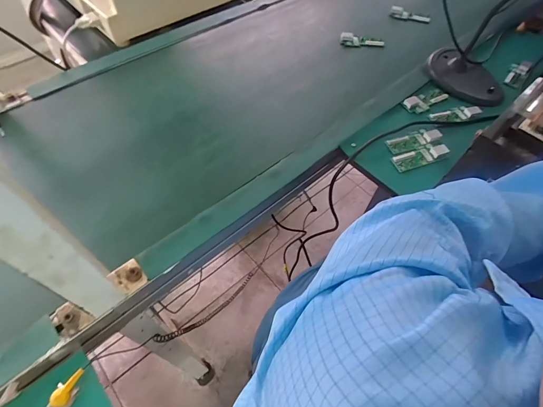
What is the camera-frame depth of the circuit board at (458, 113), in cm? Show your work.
Edge pixels: (428, 118), (482, 110)
Physical size parallel to the image plane ~ 10.2 cm
Apparent size = sqrt((482 - 428)**2 + (118 - 110)**2) = 55 px
Focal length ~ 320 px
Distance from the camera = focal length * physical size / apparent size = 320 * 10.2 / 55 = 59.3 cm
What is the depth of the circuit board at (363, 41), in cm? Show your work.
Edge pixels: (339, 39), (384, 42)
Physical size parallel to the image plane ~ 10.3 cm
Apparent size = sqrt((384 - 339)**2 + (42 - 39)**2) = 45 px
Distance from the camera = focal length * physical size / apparent size = 320 * 10.3 / 45 = 73.2 cm
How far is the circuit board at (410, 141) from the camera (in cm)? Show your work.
Edge pixels: (388, 149), (440, 132)
Physical size parallel to the image plane ~ 9.5 cm
Apparent size = sqrt((440 - 388)**2 + (149 - 132)**2) = 55 px
Distance from the camera = focal length * physical size / apparent size = 320 * 9.5 / 55 = 55.3 cm
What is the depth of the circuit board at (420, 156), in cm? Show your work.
Edge pixels: (394, 166), (448, 148)
Physical size parallel to the image plane ~ 9.6 cm
Apparent size = sqrt((448 - 394)**2 + (166 - 148)**2) = 57 px
Distance from the camera = focal length * physical size / apparent size = 320 * 9.6 / 57 = 53.9 cm
